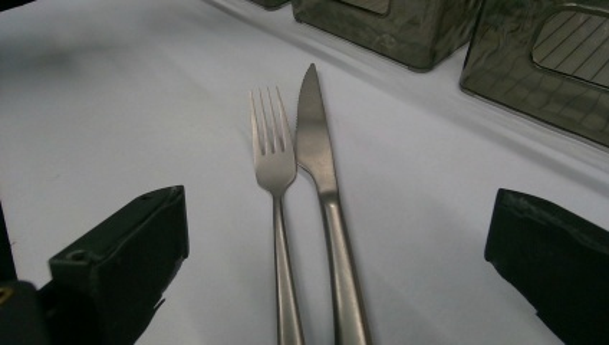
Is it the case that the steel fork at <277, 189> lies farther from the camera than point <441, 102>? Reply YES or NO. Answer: NO
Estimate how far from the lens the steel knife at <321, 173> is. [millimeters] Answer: approximately 170 mm
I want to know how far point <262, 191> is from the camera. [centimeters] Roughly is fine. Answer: approximately 17 cm
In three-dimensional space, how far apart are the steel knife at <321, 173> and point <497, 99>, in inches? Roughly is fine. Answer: approximately 5 in
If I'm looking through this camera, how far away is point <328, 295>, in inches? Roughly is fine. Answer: approximately 5 in
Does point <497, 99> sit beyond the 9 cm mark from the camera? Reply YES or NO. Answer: YES
